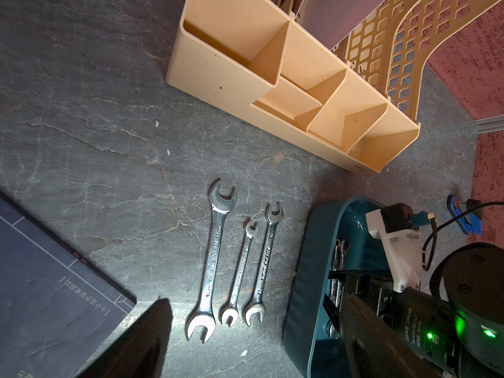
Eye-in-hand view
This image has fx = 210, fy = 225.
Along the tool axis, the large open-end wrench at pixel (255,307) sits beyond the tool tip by 5 inches.
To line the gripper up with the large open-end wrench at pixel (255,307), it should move 0 inches left and 7 inches down.
